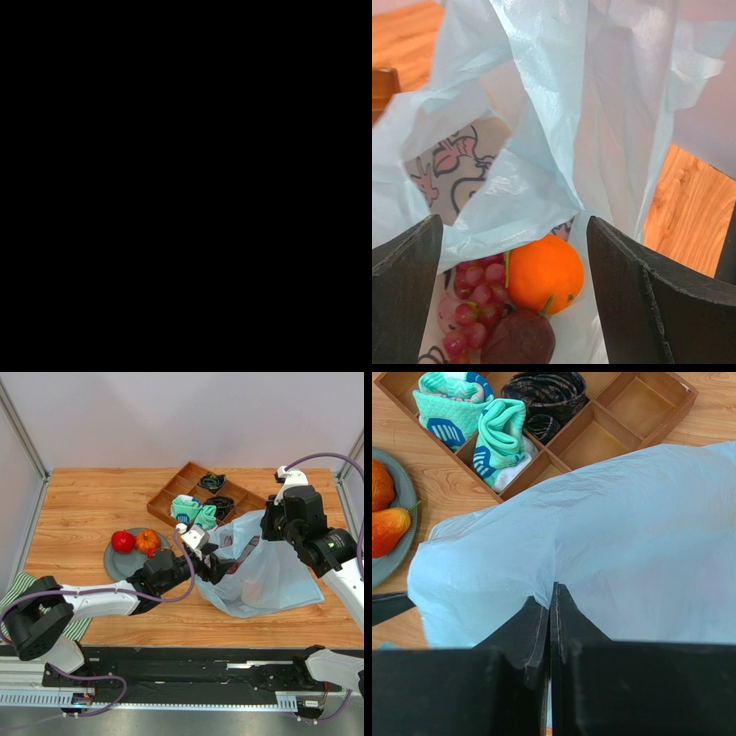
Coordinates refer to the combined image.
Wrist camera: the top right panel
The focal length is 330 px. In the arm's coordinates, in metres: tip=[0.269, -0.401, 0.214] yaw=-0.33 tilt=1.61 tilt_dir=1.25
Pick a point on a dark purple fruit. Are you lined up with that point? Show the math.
Dark purple fruit: pixel (519, 340)
Spot straight below the gripper: (475, 340)
Gap right in the image ≈ 0.034 m
Gap up in the image ≈ -0.002 m
Image right, in the arm's axes = (cos(yaw), sin(yaw)) = (cos(-0.33), sin(-0.33)) = (0.946, -0.324)
Image up, in the arm's axes = (-sin(yaw), cos(yaw)) = (0.324, 0.946)
Move = gap right × image right + gap up × image up = 0.034 × (0.946, -0.324) + (-0.002) × (0.324, 0.946) = (0.032, -0.013) m
New position = tip + move = (0.269, -0.401) + (0.032, -0.013) = (0.301, -0.414) m
Distance to move = √(0.032² + (-0.013)²) = 0.035 m
Lined up (within 0.02 m)? 0.035 ≥ 0.02, so no
